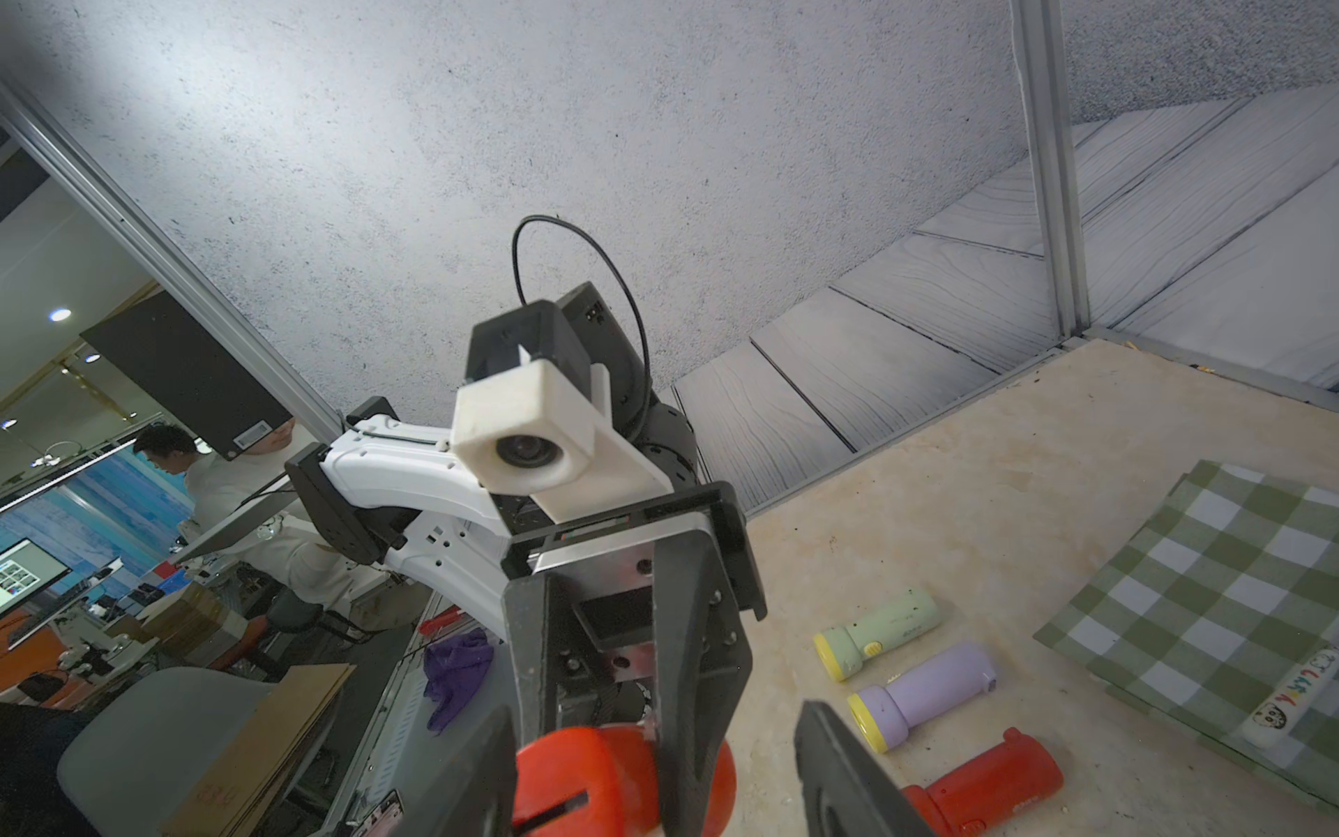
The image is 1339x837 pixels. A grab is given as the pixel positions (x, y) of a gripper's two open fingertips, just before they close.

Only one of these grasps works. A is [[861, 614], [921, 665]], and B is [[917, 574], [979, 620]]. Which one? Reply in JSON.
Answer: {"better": "A", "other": "misses"}

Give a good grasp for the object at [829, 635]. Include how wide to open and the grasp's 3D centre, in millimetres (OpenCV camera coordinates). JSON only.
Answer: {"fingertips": [[884, 601], [926, 659]], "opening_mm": 69, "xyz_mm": [239, 167, 460]}

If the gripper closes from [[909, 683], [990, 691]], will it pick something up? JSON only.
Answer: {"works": false, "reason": "finger_hits_object"}

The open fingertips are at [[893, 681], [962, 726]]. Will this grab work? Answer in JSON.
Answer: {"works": true}

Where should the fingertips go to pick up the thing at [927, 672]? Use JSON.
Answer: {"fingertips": [[892, 671], [963, 738]]}

